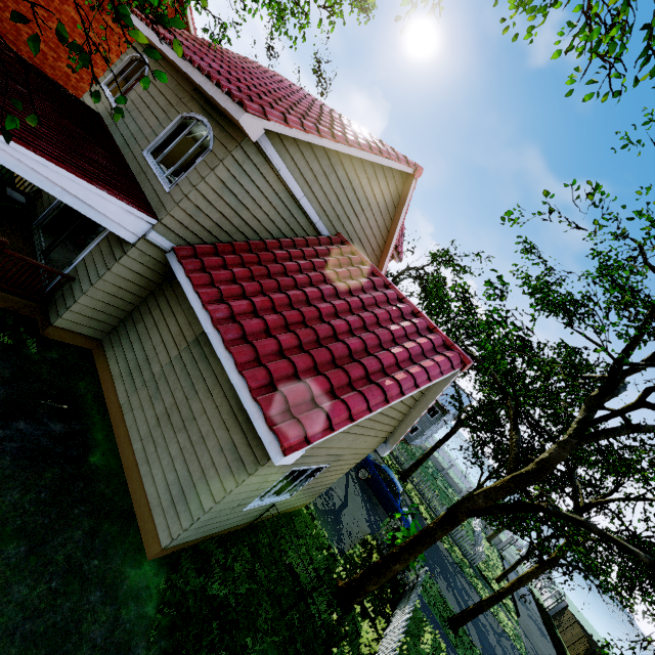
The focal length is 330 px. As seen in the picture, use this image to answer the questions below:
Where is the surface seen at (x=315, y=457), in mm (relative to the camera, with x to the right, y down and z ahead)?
(-249, 2761, 6930)

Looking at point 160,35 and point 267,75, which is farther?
point 267,75

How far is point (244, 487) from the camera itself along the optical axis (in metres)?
5.60

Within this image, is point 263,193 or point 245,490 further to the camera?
point 263,193

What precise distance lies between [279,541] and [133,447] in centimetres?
456

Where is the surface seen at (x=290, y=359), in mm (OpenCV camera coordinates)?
(-668, 577, 5859)

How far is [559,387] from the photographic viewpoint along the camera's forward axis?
430 inches

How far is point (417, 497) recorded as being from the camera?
82.1 feet

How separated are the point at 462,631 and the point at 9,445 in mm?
18204

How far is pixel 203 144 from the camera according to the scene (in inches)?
423

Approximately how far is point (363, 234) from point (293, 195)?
328 cm

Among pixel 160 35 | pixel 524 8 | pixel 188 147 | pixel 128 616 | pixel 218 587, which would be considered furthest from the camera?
pixel 188 147

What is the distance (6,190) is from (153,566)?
30.8 ft

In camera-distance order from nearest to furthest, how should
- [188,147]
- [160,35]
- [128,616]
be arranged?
[128,616], [160,35], [188,147]

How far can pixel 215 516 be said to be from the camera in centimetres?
582

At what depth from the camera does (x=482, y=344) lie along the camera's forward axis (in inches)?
286

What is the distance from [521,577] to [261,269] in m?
15.9

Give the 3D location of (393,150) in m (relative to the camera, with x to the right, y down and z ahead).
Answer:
(1.91, -5.11, 9.48)

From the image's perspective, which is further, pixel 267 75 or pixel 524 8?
pixel 267 75

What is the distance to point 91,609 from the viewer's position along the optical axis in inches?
177

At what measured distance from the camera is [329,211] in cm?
909

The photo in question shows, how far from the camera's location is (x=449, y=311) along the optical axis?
1412 centimetres

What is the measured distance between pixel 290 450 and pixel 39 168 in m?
5.87
